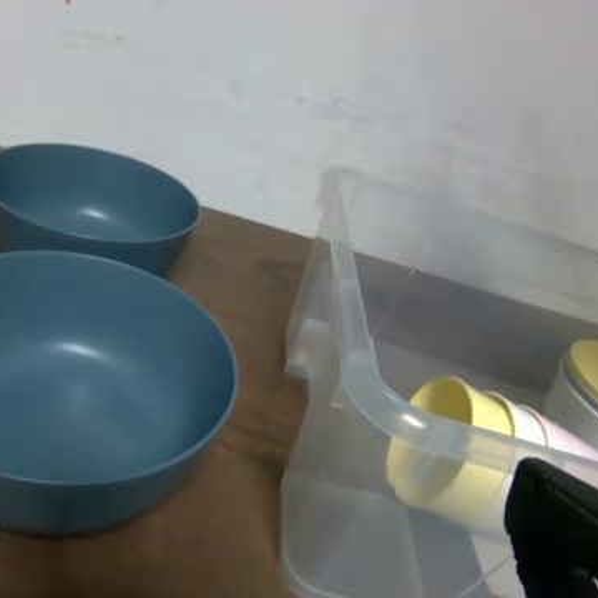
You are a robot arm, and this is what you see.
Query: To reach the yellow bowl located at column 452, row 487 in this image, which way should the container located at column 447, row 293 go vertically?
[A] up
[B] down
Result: [B] down
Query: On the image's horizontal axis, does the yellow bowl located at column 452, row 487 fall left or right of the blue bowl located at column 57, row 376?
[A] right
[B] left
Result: [A] right
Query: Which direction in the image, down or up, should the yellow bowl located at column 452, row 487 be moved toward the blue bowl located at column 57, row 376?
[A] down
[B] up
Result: [B] up
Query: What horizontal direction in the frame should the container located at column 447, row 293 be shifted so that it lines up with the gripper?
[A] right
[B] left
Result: [B] left
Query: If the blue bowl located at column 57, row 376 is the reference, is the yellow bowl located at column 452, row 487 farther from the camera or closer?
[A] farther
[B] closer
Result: [B] closer
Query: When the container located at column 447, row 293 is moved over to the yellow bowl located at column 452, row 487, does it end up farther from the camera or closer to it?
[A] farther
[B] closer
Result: [B] closer
